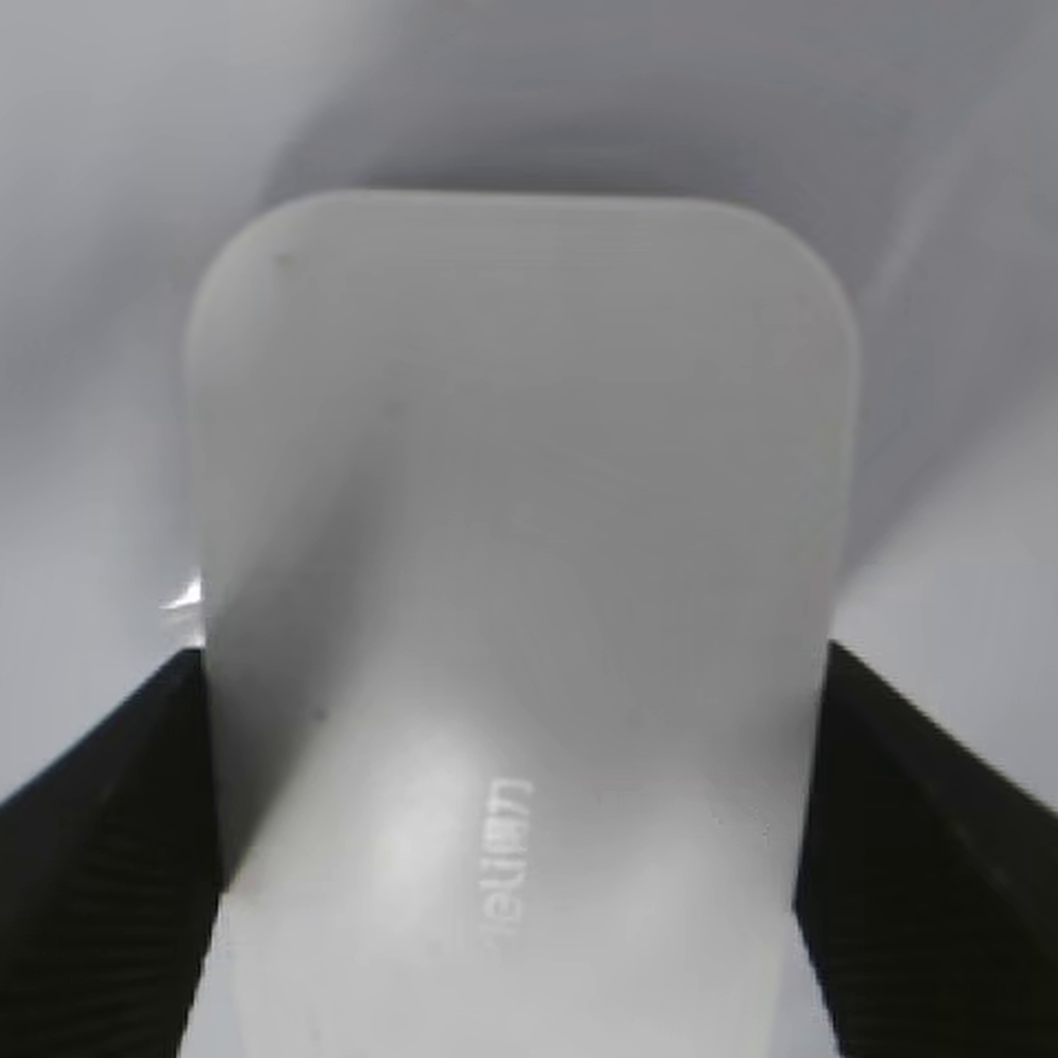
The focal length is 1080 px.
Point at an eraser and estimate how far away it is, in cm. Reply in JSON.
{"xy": [512, 508], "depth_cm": 10.1}
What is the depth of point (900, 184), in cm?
13.6
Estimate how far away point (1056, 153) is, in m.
0.14
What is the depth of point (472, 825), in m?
0.11
